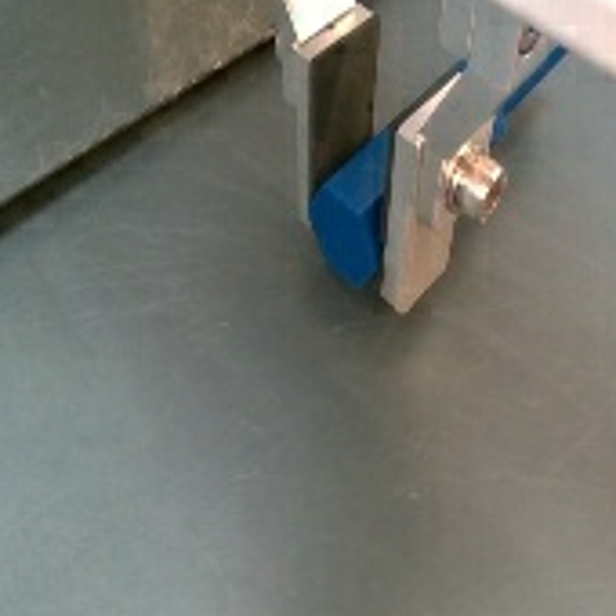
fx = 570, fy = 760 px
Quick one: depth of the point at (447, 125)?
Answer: Around 4.5 inches.
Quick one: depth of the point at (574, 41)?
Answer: Around 2.7 inches.
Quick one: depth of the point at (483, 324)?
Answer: Around 5.9 inches.
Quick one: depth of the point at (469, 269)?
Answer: Around 6.3 inches.
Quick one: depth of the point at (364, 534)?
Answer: Around 4.9 inches.
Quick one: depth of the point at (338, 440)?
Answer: Around 5.3 inches.
